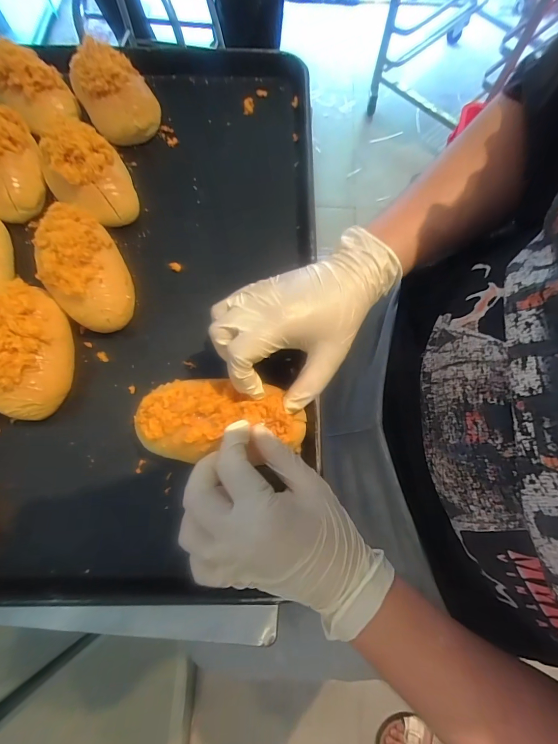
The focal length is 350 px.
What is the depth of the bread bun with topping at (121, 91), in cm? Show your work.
Endpoints: (83, 39), (148, 141)
Real size ≈ 14.1 cm
Apparent size = √((148 - 83)² + (141 - 39)²) = 121 px
Distance from the camera = focal length × real size / apparent size = 350 × 14.1 / 121 = 40.8 cm
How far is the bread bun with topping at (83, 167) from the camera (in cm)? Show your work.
Endpoints: (57, 123), (125, 225)
Real size ≈ 13.0 cm
Apparent size = √((125 - 57)² + (225 - 123)²) = 123 px
Distance from the camera = focal length × real size / apparent size = 350 × 13.0 / 123 = 37.0 cm
